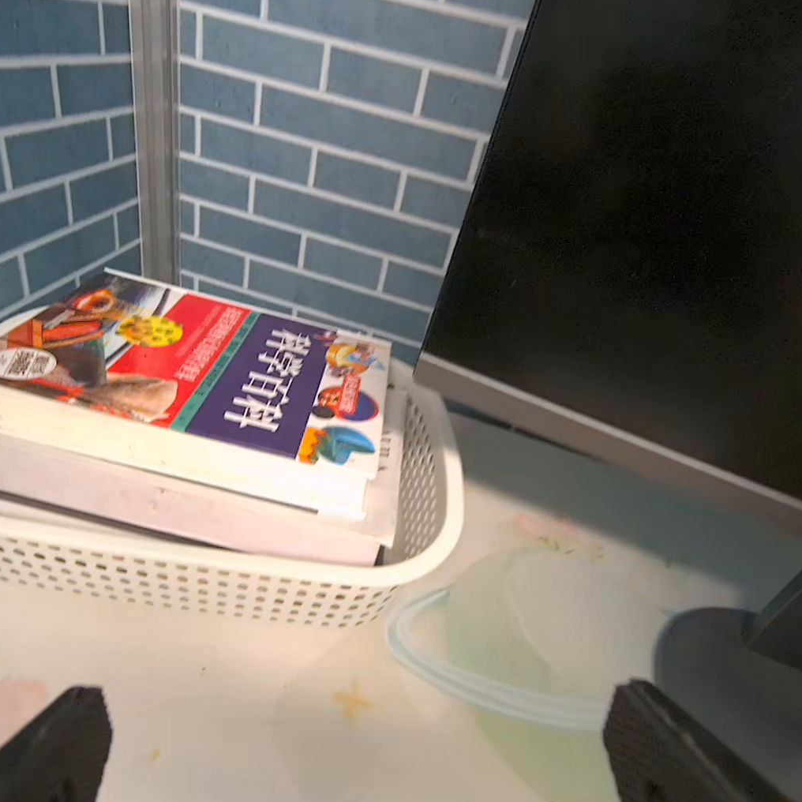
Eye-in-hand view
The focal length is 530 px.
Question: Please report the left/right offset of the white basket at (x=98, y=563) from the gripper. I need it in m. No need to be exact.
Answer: Just about 0.15 m to the left.

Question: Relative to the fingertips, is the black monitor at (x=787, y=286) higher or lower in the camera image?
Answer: The black monitor at (x=787, y=286) is higher in the camera image.

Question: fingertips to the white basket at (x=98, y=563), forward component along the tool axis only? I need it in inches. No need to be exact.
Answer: Close to 7 in.

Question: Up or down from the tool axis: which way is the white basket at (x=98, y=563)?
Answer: For pointing at the white basket at (x=98, y=563), the required vertical shift in the gripper's own frame is down.

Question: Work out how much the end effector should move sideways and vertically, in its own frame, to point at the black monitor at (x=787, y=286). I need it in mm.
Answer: It's 161 mm to the right and 32 mm up.

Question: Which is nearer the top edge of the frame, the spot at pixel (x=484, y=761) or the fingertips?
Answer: The fingertips are closer to the top edge than the spot at pixel (x=484, y=761).

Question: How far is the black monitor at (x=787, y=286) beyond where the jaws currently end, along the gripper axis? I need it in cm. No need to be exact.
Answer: Close to 13 cm.

